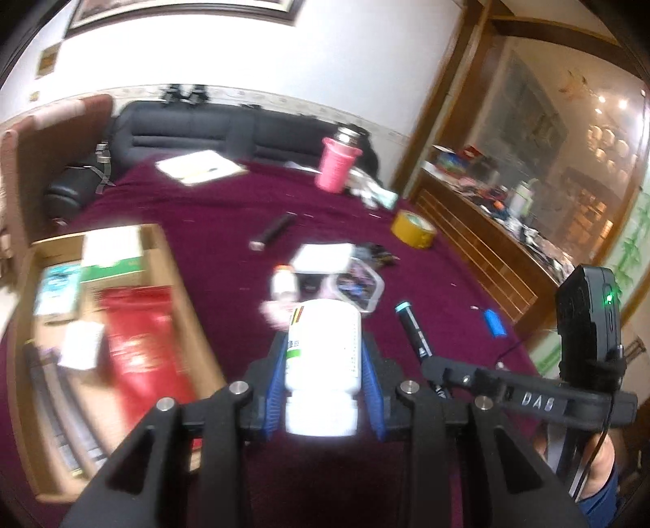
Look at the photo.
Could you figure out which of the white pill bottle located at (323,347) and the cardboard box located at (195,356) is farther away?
Probably the cardboard box.
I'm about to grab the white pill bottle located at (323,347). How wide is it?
About 3.0 cm across.
